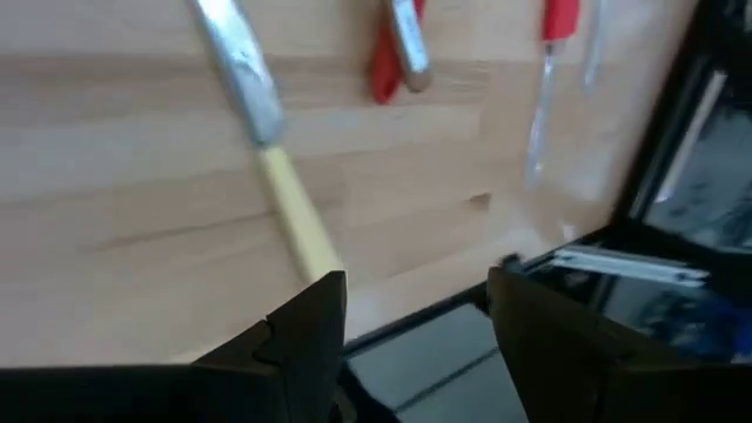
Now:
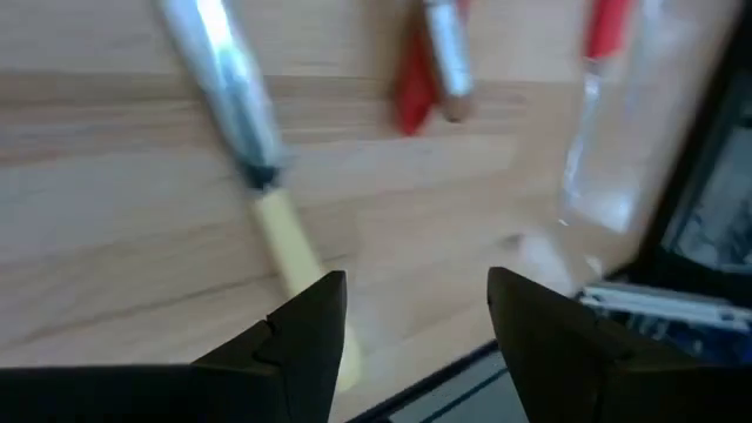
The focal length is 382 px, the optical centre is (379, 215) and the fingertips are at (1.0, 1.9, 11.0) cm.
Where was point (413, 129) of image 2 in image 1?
[385, 99]
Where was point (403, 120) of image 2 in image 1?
[376, 92]
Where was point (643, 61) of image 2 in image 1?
[600, 44]
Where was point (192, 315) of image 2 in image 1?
[207, 241]
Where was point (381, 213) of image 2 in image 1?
[362, 168]
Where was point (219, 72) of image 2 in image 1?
[234, 54]
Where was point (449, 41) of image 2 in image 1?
[409, 29]
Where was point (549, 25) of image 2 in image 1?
[506, 12]
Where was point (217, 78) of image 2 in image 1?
[233, 59]
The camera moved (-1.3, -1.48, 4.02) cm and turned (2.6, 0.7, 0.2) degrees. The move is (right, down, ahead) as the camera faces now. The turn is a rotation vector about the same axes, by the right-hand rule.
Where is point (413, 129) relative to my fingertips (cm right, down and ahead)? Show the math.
In image 1: (385, 99)
Lens distortion: small
With the camera's turn undone = (385, 99) rotated by (-2.6, -0.7, -0.2) degrees = (380, 118)
Shift in x = 380 - 413 = -33 px
Pixels from centre = 380 - 379 = 1 px
Depth = (focal length * move right - pixels from centre * move ahead) / shift = (382 * (-1.3) - 1 * 4.02) / (-33) = (-496.6 - 4.02) / (-33) = -500.62 / (-33) = 15.2 cm
Right of the camera = (x - centre x) * depth / focal length = (413 - 379) * 15.2 / 382 = 1.4 cm
Down from the camera = (y - centre y) * depth / focal length = (129 - 215) * 15.2 / 382 = -3.4 cm
Offset = (right, down, depth) - fingertips = (1.4, -3.4, 15.2) - (1.0, 1.9, 11.0) = (0.4, -5.3, 4.2) cm
Is that point where the fingertips would close? no
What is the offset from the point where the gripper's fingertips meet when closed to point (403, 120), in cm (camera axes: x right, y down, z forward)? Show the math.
In image 1: (376, 92)
Lens distortion: small
With the camera's turn undone = (376, 92) rotated by (-2.6, -0.7, -0.2) degrees = (371, 111)
Shift in x = 371 - 403 = -32 px
Pixels from centre = 371 - 379 = -8 px
Depth = (focal length * move right - pixels from centre * move ahead) / shift = (382 * (-1.3) - (-8) * 4.02) / (-32) = (-496.6 - (-32.16)) / (-32) = -464.44 / (-32) = 14.5 cm
Right of the camera = (x - centre x) * depth / focal length = (403 - 379) * 14.5 / 382 = 0.9 cm
Down from the camera = (y - centre y) * depth / focal length = (120 - 215) * 14.5 / 382 = -3.6 cm
Offset = (right, down, depth) - fingertips = (0.9, -3.6, 14.5) - (1.0, 1.9, 11.0) = (-0.1, -5.5, 3.5) cm
Is that point where the fingertips would close? no
